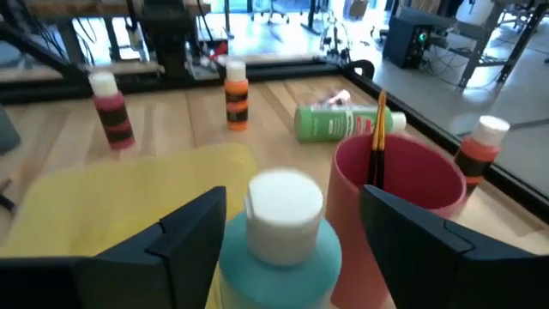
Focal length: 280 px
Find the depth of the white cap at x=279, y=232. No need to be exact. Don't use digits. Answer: nine centimetres
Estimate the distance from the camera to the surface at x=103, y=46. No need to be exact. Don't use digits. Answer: two hundred thirty-six centimetres
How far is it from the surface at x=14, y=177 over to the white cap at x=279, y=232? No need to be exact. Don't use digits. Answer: thirty-nine centimetres
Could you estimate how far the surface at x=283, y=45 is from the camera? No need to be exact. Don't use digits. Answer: three hundred fifty-five centimetres
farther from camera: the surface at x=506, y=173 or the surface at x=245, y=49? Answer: the surface at x=245, y=49
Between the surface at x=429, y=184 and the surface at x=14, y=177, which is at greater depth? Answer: the surface at x=14, y=177
